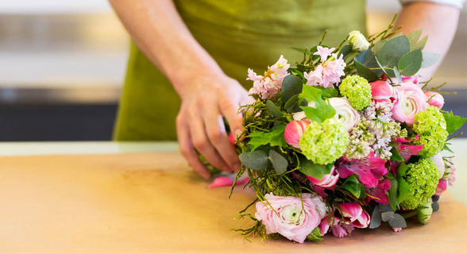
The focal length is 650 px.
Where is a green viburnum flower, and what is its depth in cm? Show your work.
Location: (430, 131)
Edge pixels: (430, 105), (431, 155)
Apparent size = √((431 - 430)² + (155 - 105)²) = 50 px
Actual size ≈ 6.2 cm
Distance from the camera = focal length · actual size / apparent size = 650 · 6.2 / 50 = 80.6 cm
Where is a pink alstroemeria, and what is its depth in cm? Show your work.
Location: (364, 170)
Edge pixels: (337, 169), (387, 170)
Apparent size = √((387 - 337)² + (170 - 169)²) = 50 px
Actual size ≈ 5.9 cm
Distance from the camera = focal length · actual size / apparent size = 650 · 5.9 / 50 = 76.7 cm
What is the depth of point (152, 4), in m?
1.17
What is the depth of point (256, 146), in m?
0.81
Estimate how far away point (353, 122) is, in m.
0.78
